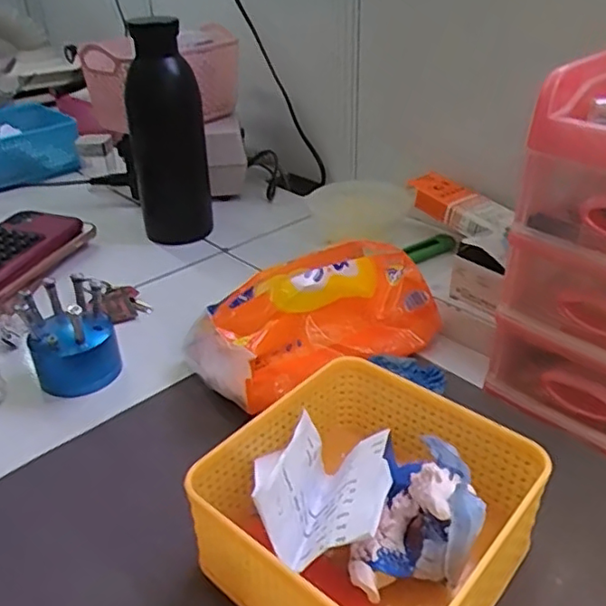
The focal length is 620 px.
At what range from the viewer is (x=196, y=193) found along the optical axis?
617 mm

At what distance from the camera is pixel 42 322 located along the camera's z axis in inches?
17.22

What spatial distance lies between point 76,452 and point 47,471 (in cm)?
2.0

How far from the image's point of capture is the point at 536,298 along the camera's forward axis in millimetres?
379

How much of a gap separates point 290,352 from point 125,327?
162 mm

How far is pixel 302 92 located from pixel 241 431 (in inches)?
20.09

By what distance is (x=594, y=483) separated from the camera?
1.183ft

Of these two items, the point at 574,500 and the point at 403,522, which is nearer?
the point at 403,522

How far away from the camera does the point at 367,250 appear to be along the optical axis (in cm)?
48.7

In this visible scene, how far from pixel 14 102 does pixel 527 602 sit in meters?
0.880

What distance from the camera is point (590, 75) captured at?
1.127 feet

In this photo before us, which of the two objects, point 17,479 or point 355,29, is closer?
point 17,479

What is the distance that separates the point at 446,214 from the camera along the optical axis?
575 millimetres

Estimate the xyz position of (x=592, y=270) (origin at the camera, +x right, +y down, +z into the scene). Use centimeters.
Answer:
(16.0, -1.8, 34.3)

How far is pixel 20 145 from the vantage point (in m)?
0.771

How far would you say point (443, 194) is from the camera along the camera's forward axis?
59.4 centimetres

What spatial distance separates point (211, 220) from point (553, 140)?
0.390 meters

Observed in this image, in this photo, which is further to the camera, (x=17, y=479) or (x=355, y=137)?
(x=355, y=137)

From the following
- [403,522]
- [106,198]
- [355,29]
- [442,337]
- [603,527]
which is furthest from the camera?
[106,198]

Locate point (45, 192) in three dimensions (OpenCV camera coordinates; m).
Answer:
(-0.293, -0.126, 0.709)

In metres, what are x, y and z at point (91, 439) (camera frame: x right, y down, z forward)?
(-0.138, 0.089, 0.405)

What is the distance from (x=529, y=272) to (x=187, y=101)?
360mm

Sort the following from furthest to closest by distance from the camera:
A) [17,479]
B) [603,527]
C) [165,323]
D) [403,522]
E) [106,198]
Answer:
[106,198]
[165,323]
[17,479]
[603,527]
[403,522]
